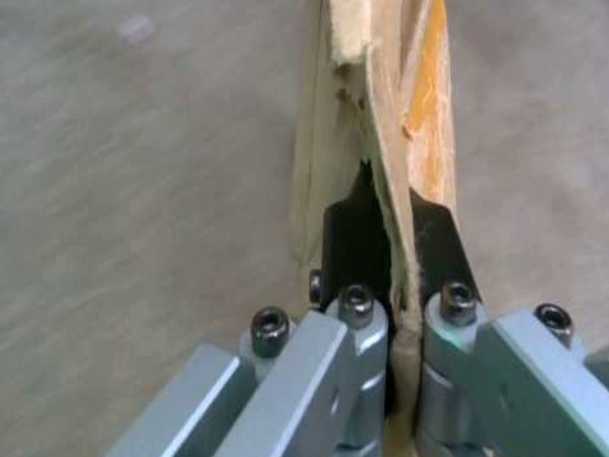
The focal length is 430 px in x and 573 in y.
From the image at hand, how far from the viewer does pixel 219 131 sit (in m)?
0.240

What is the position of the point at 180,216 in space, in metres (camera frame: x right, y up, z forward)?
(-0.061, 0.005, 0.219)

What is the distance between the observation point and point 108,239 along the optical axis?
0.661 ft

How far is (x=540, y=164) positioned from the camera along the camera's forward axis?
39.1 cm

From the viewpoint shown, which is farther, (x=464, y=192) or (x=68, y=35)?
(x=464, y=192)

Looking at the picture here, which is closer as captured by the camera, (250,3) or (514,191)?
(250,3)

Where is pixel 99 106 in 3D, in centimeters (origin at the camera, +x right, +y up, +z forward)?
(-9.8, 4.4, 21.3)

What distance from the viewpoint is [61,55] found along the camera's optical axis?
0.691 feet

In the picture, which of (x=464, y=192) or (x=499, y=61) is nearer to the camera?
(x=464, y=192)

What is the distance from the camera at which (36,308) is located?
18.3 cm

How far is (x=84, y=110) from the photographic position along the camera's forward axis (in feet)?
0.688

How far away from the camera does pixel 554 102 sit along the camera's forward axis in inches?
17.10

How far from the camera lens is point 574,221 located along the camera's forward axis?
0.395m

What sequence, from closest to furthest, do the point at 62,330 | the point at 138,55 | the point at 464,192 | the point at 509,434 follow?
1. the point at 509,434
2. the point at 62,330
3. the point at 138,55
4. the point at 464,192

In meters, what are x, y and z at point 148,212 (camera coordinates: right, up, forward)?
(-0.074, 0.006, 0.212)

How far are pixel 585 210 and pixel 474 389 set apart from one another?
41.2cm

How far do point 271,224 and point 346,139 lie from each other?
11.2 cm

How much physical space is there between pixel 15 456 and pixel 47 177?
0.083 metres

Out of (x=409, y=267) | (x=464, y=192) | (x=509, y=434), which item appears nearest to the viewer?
(x=509, y=434)

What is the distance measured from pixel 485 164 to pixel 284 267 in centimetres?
20.5

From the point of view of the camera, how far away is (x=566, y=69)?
467mm
